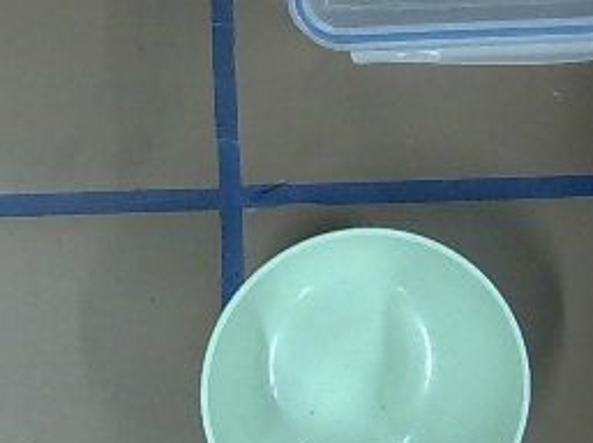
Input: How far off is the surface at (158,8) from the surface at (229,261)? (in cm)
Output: The distance is about 11.6 centimeters.
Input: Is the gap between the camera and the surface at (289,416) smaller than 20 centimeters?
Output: No
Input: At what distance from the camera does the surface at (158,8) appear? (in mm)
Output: About 464 millimeters.
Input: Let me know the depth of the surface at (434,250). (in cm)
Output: About 43.3 centimeters from the camera.
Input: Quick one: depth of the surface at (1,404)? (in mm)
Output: The surface at (1,404) sits about 478 millimeters away.
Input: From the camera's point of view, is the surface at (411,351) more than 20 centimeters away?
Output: Yes
